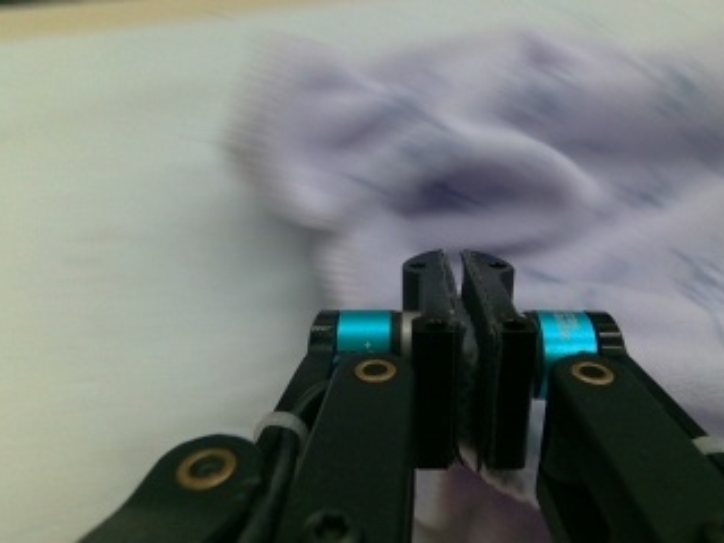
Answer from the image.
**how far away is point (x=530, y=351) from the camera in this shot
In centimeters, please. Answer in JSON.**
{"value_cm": 7.7}

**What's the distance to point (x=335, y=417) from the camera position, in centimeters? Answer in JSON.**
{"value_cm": 6.3}

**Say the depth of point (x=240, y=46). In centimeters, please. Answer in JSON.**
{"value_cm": 23.5}

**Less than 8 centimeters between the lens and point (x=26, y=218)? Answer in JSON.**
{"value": false}

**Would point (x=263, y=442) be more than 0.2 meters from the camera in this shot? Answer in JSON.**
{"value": false}

